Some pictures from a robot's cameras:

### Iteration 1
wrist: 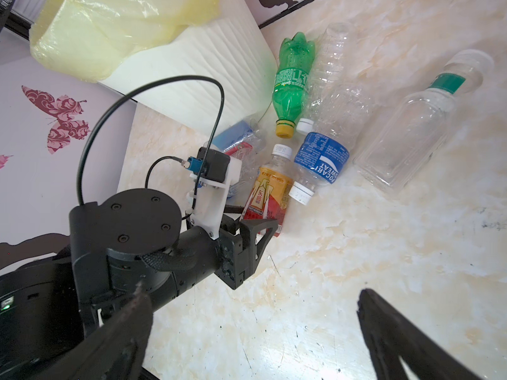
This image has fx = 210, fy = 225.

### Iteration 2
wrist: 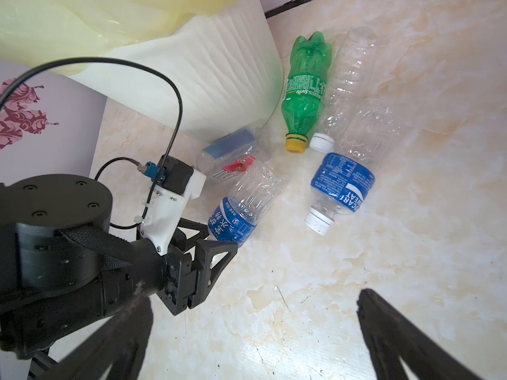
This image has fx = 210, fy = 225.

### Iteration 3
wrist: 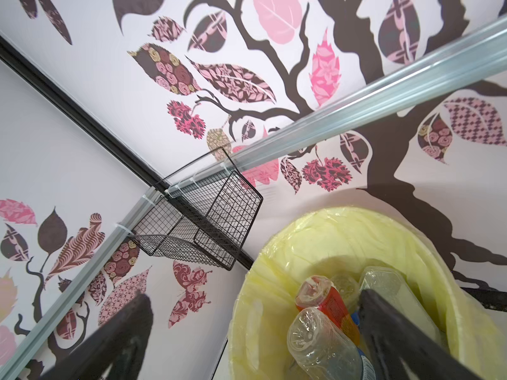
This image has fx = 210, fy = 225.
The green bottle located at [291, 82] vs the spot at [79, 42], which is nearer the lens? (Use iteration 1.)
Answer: the spot at [79, 42]
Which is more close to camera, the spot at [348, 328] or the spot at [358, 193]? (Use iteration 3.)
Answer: the spot at [348, 328]

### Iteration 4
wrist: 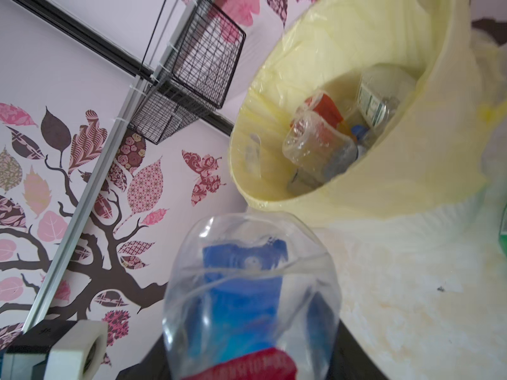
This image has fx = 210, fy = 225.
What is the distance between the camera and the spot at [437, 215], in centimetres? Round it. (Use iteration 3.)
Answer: That's 35 centimeters.
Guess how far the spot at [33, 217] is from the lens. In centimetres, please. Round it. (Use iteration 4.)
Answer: About 49 centimeters.
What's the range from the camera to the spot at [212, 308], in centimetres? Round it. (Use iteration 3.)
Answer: Maybe 74 centimeters.
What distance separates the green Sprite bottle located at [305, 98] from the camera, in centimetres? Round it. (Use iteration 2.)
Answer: Looks like 29 centimeters.
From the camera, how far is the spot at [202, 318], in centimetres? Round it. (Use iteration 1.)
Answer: Approximately 40 centimeters.
